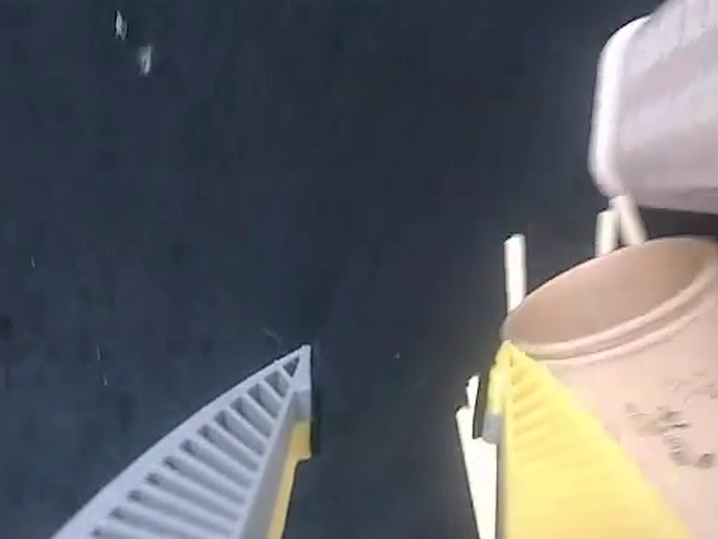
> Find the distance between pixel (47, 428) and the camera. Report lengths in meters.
Close to 0.291 m.
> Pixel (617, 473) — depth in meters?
0.093 m or so.
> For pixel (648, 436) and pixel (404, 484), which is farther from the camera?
Pixel (404, 484), by depth.
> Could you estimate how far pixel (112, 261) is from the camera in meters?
The camera is 0.282 m from pixel (112, 261).
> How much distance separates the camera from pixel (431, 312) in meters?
Around 0.273 m.
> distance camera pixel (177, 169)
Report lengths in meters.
About 0.275 m.
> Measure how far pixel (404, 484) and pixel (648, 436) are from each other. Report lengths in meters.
Around 0.107 m, point to point.
